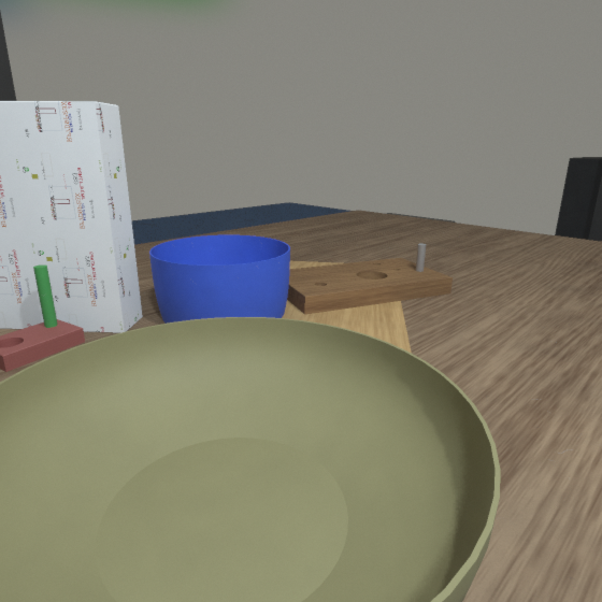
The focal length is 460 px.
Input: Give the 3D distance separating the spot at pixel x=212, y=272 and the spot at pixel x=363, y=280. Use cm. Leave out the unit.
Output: 20.6
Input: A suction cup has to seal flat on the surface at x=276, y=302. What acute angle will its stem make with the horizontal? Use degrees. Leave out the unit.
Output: 7
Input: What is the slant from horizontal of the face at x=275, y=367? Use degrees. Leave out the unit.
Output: 49
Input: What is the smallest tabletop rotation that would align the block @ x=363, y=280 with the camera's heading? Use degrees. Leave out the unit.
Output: 67
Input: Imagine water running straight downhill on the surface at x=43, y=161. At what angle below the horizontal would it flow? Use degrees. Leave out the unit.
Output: 90
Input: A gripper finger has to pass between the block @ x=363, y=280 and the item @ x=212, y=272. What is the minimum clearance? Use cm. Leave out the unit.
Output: 0.8
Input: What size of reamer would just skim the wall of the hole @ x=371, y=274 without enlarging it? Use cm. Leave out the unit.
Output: 3.8
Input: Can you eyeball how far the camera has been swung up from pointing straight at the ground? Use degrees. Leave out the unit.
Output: 71
